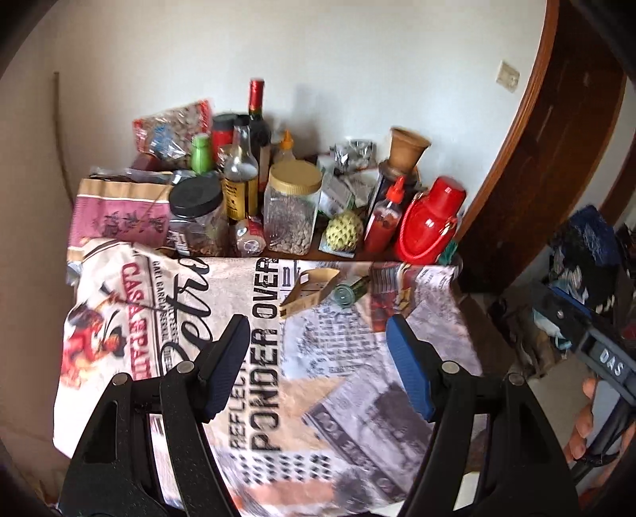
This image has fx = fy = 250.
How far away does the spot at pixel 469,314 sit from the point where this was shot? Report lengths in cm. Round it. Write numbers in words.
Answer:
Seventy-four centimetres.
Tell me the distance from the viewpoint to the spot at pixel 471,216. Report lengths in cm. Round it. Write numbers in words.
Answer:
Eighty-three centimetres.
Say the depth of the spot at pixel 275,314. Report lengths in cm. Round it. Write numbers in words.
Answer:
Thirty-seven centimetres.
